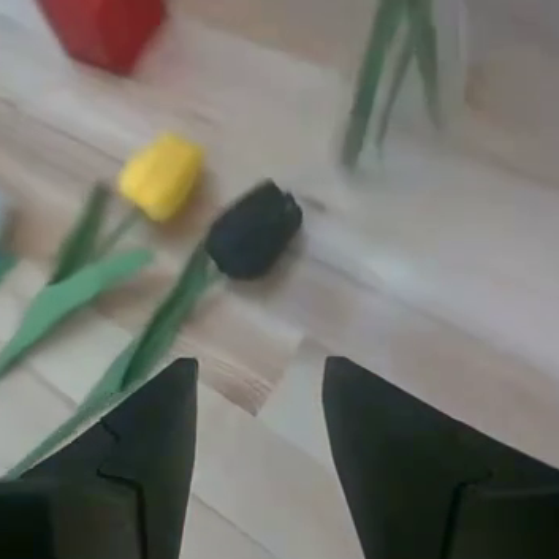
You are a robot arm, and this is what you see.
1. To avoid crossing, the arm entering from the image's right edge should take which object, the dark tulip seen at x=254, y=230 or the yellow tulip seen at x=159, y=174?
the dark tulip
2. Which side of the dark tulip seen at x=254, y=230, right or left, should a spoon go if it must sit between the dark tulip seen at x=254, y=230 and the yellow tulip seen at x=159, y=174 in the picture?
left
